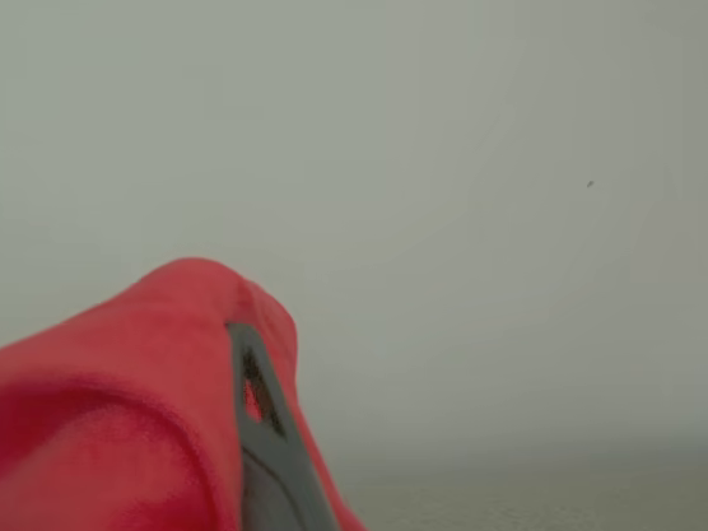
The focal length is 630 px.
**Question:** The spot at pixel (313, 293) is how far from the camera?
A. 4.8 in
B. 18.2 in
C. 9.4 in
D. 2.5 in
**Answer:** B

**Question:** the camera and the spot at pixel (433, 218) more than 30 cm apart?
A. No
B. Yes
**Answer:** B

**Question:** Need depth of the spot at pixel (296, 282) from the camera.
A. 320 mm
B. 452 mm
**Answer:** B

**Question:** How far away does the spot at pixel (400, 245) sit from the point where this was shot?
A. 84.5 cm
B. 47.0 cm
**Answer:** B

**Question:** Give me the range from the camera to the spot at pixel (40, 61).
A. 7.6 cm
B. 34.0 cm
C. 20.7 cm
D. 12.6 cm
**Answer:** B

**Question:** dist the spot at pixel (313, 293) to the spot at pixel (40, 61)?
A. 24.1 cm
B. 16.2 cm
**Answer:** A

